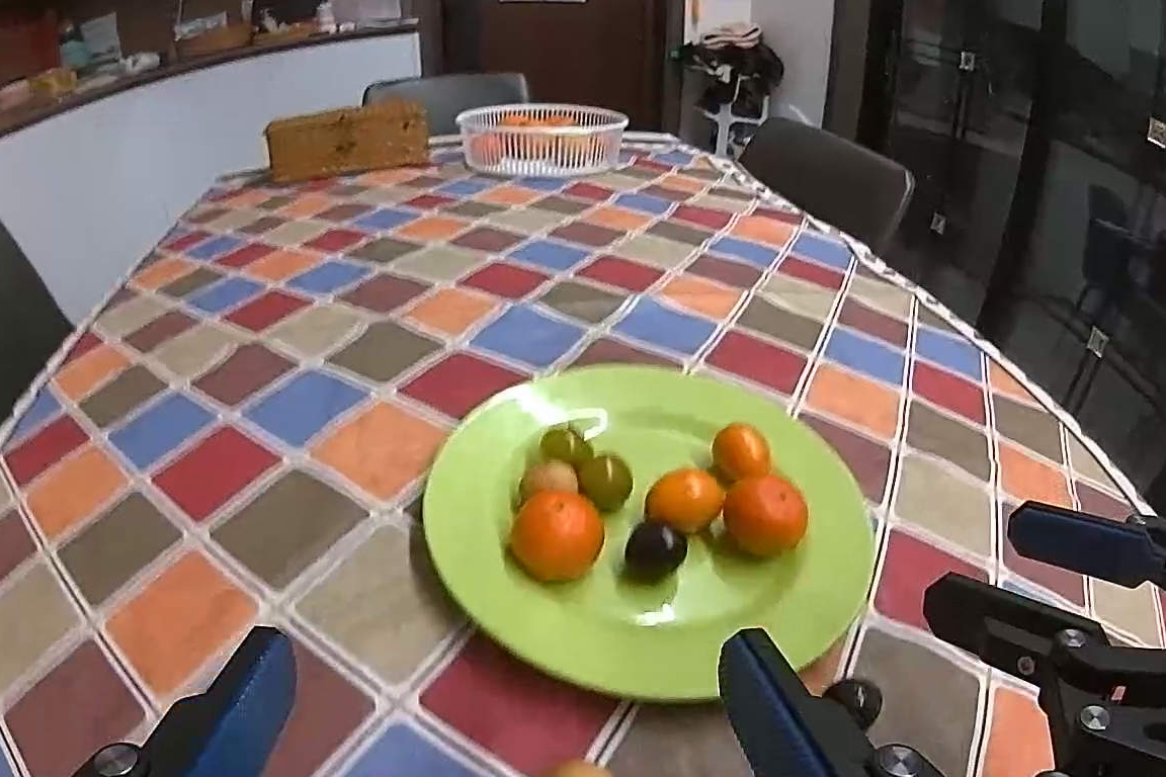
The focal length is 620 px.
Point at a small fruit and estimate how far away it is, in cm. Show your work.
Location: (556, 537)
Opposite edges: (511, 531), (603, 542)
Apparent span = √((603 − 511)² + (542 − 531)²) = 93 px
True span ≈ 3.9 cm
Depth = focal length × true span ÷ apparent span = 620 × 3.9 ÷ 93 = 26.0 cm
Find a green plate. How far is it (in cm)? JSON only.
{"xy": [606, 632], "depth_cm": 24.1}
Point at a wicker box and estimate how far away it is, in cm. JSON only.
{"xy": [382, 135], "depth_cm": 84.9}
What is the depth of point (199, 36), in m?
1.491
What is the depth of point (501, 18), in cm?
189.8
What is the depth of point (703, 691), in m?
0.211
